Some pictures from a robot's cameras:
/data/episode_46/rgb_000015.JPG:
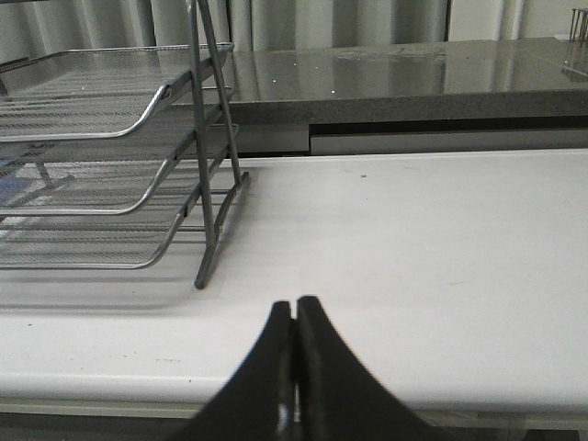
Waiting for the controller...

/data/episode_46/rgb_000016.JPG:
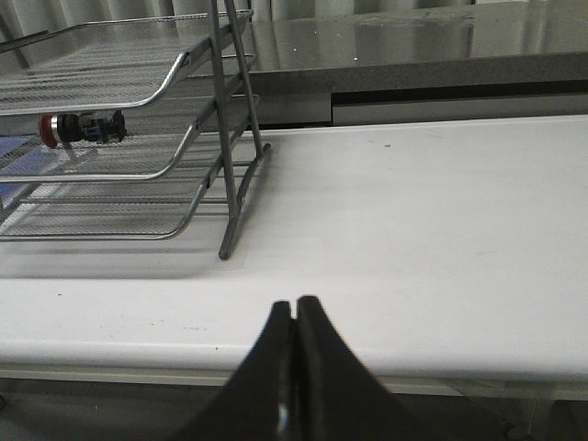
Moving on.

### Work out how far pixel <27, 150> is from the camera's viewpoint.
530 millimetres.

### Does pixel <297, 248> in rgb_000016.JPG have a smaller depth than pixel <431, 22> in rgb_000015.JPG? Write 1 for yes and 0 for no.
1

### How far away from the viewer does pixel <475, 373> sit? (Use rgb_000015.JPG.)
337 millimetres.

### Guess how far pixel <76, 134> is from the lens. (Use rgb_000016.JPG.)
466 millimetres.

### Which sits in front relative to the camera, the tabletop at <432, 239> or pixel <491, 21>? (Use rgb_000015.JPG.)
The tabletop at <432, 239>.

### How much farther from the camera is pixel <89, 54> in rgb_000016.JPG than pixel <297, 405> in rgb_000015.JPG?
501 millimetres.

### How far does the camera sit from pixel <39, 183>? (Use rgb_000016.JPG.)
399 millimetres.

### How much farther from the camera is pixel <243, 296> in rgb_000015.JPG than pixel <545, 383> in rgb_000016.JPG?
112 millimetres.

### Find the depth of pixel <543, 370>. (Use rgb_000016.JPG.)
313 millimetres.

